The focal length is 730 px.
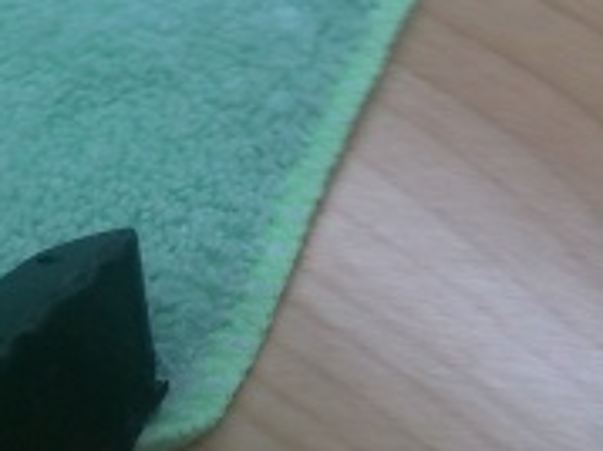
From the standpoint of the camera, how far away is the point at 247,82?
0.392 feet

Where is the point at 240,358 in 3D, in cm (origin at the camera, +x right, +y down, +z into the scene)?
(-0.8, 1.8, 10.5)

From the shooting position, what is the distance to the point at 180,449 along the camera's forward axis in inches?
4.02

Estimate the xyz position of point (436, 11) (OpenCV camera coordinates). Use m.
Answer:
(0.023, -0.036, 0.121)

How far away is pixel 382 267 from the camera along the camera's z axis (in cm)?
10.7

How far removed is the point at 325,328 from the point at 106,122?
1.85 inches

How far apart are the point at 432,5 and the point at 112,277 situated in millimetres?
73

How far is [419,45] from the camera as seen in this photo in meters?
0.119

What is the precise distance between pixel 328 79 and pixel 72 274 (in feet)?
0.186

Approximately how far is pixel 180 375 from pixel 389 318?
3.0 centimetres

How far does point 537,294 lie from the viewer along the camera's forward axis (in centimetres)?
10.3

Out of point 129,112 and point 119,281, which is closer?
point 119,281

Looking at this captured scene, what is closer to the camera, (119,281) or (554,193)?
(119,281)

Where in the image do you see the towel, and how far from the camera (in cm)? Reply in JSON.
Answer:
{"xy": [62, 28], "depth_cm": 12.6}

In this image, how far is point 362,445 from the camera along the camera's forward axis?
9.9 cm

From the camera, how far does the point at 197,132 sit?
0.385 feet

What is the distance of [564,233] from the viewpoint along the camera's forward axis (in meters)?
0.106
